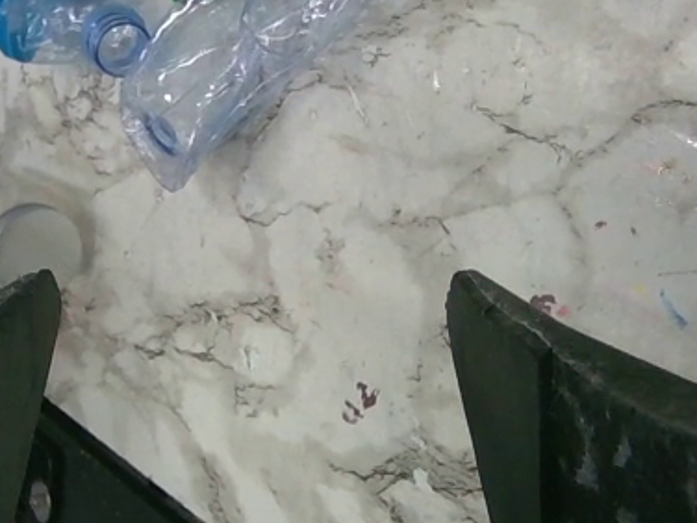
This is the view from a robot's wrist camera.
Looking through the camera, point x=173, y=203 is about 35.0 cm away.
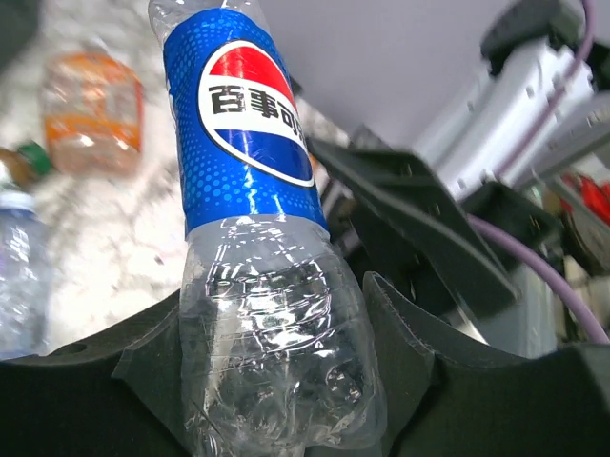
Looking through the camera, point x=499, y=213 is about 25.0 cm away.
